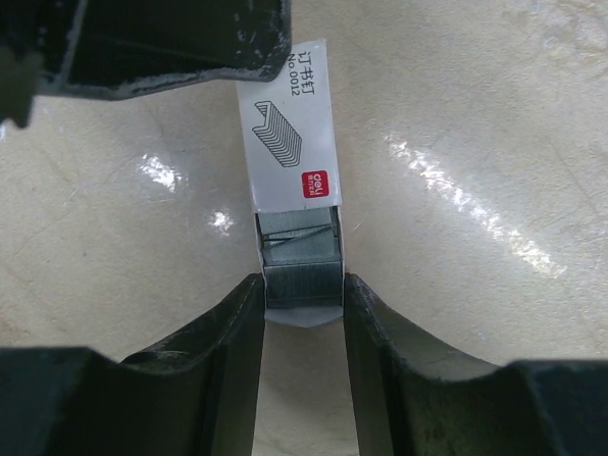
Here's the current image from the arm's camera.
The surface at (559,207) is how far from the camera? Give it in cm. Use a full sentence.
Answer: The image puts the surface at (559,207) at a depth of 14 centimeters.
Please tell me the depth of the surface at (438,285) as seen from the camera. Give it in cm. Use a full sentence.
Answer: The z-distance from the camera to the surface at (438,285) is 15 centimeters.
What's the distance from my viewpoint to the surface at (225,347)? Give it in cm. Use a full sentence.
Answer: The camera sees the surface at (225,347) at a depth of 8 centimeters.
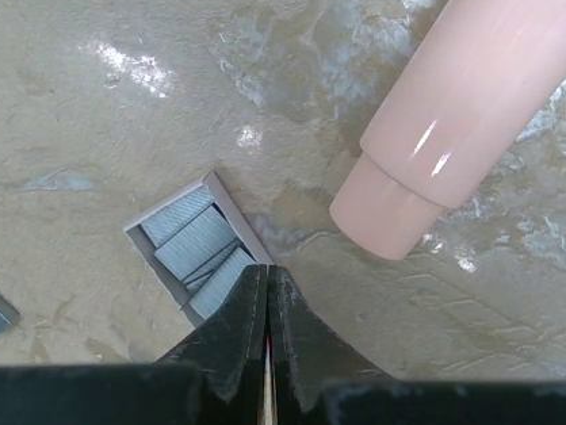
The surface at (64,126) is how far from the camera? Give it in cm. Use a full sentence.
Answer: The image puts the surface at (64,126) at a depth of 16 centimeters.
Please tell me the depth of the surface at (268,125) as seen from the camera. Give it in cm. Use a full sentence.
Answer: The z-distance from the camera to the surface at (268,125) is 15 centimeters.
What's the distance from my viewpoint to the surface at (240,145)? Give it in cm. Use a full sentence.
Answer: The camera sees the surface at (240,145) at a depth of 16 centimeters.
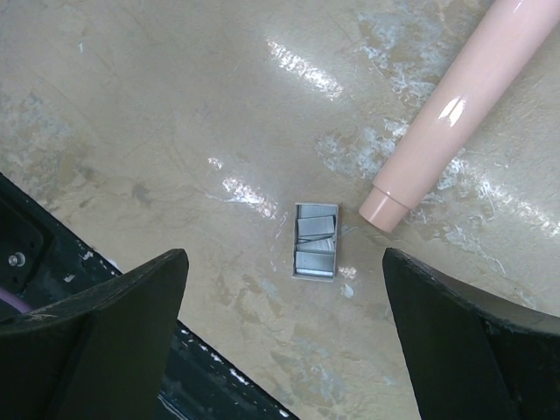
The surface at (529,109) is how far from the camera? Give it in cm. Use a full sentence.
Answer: The image puts the surface at (529,109) at a depth of 21 centimeters.
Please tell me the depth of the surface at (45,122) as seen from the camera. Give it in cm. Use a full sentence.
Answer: The z-distance from the camera to the surface at (45,122) is 30 centimeters.
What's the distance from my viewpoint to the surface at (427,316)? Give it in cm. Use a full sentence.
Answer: The camera sees the surface at (427,316) at a depth of 10 centimeters.
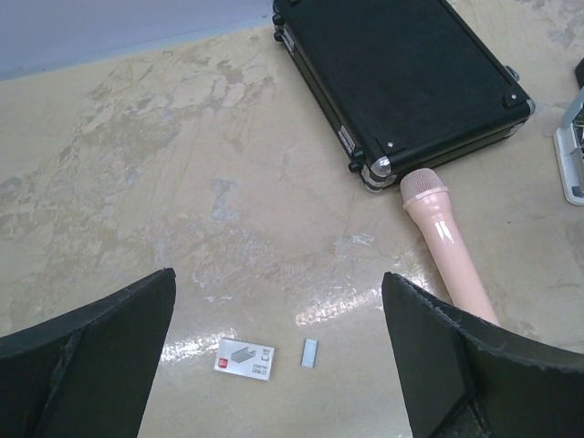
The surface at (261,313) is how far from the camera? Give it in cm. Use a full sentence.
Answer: The image puts the surface at (261,313) at a depth of 37 centimeters.
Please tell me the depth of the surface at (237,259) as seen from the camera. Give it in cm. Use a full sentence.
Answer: The z-distance from the camera to the surface at (237,259) is 39 centimeters.
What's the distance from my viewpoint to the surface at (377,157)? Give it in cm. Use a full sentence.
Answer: The camera sees the surface at (377,157) at a depth of 37 centimeters.
